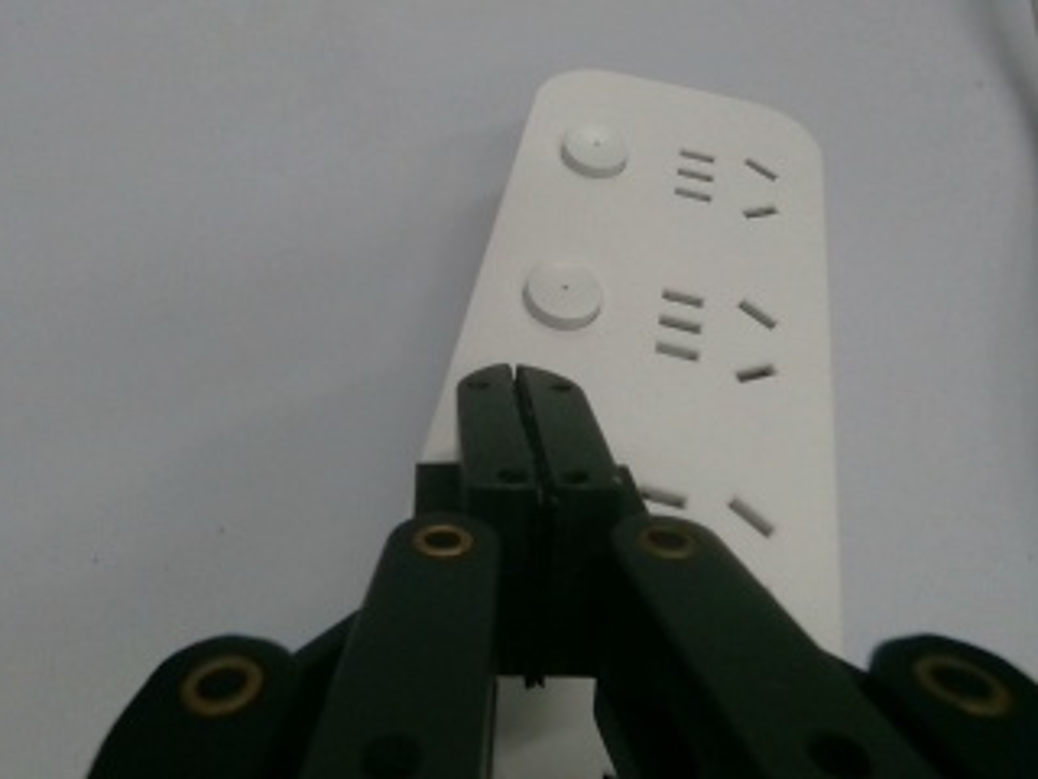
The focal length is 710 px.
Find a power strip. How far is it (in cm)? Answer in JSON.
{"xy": [653, 280], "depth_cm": 13.5}
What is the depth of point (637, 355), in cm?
12.6
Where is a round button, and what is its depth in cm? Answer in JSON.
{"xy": [562, 293], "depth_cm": 12.9}
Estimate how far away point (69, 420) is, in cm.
14.6
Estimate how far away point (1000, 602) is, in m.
0.136
